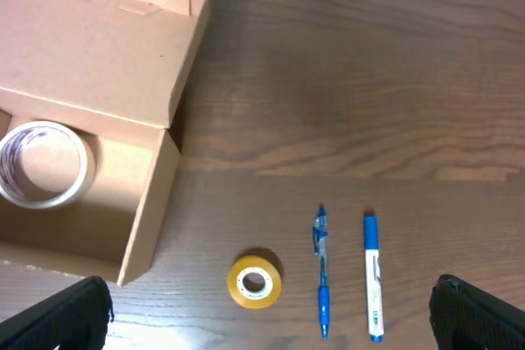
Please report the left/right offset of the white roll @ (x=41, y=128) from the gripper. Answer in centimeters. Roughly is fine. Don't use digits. Left twenty-four centimetres.
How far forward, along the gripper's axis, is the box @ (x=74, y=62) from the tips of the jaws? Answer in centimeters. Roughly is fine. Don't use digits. Twenty-three centimetres.
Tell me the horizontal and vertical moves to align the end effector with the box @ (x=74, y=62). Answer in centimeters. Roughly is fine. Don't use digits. Left seventeen centimetres; up five centimetres.
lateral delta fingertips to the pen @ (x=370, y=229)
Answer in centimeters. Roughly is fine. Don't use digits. Right twelve centimetres.
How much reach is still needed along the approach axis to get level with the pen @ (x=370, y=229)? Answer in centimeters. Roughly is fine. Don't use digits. Twenty-five centimetres.
